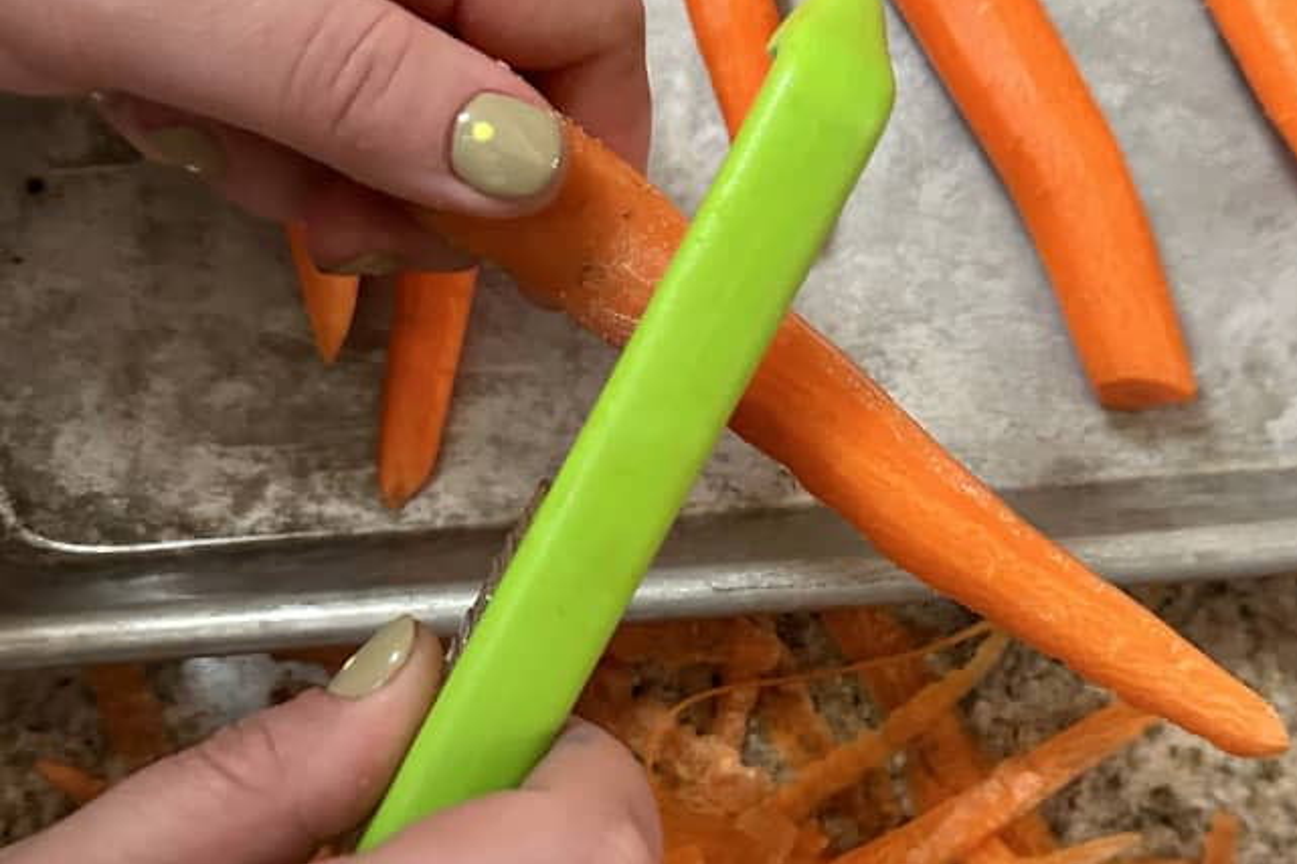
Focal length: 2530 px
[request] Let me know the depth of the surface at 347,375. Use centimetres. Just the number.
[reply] 44.8
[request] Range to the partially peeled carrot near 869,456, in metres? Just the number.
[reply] 0.379
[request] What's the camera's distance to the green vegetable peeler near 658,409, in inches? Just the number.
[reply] 12.1
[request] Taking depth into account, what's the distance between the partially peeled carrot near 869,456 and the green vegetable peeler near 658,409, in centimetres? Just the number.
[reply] 7.6
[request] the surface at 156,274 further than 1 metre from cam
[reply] no
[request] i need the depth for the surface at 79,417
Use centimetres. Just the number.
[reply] 44.7
